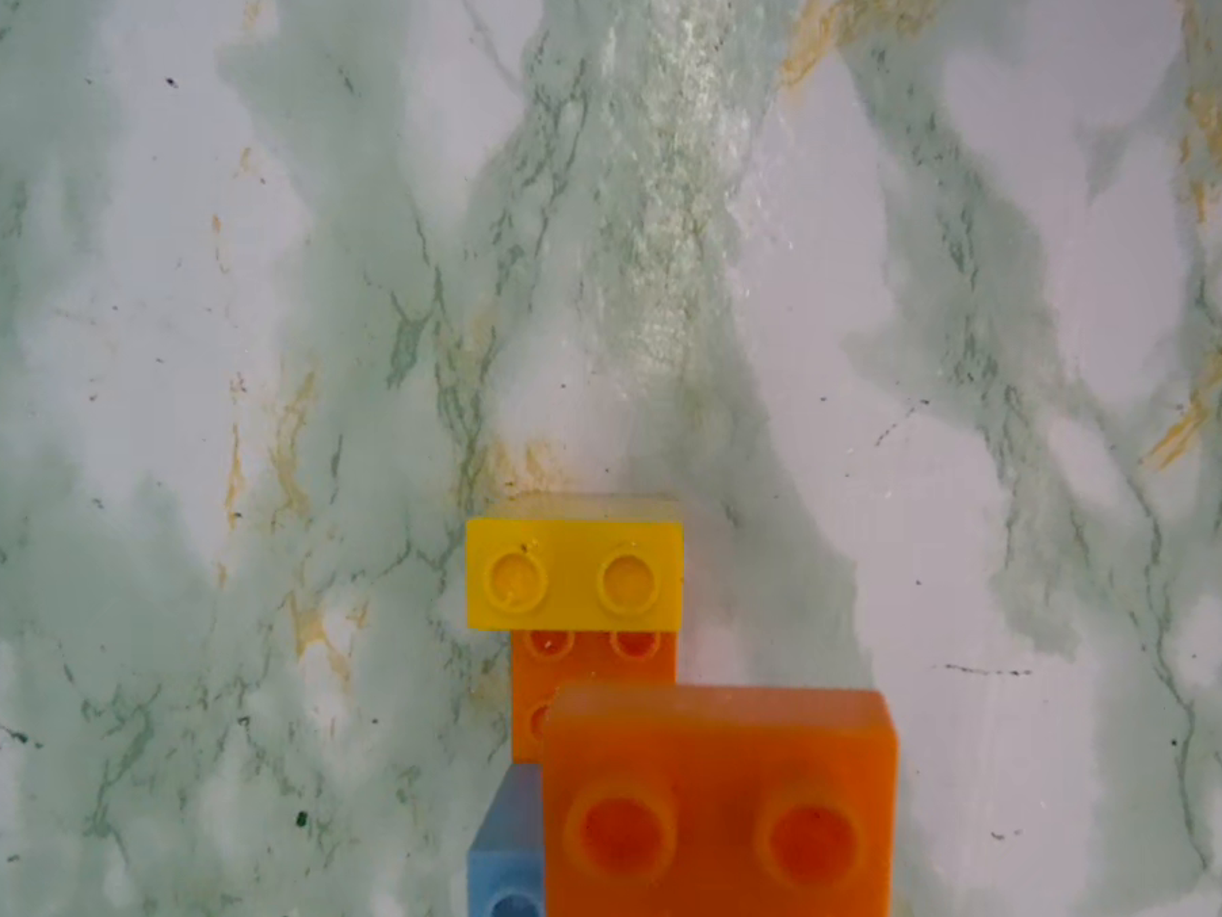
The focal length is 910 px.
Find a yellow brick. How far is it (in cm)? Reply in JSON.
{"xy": [575, 564], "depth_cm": 13.4}
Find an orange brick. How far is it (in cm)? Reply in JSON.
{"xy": [718, 795], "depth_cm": 8.1}
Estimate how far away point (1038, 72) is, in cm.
17.2
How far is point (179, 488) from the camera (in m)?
0.17
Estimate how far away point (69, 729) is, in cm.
17.8
